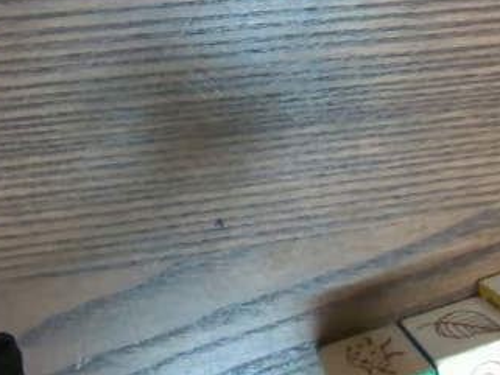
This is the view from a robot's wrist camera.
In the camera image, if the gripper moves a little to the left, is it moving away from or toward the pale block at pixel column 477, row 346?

away from

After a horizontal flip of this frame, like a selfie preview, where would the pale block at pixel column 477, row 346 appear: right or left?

left

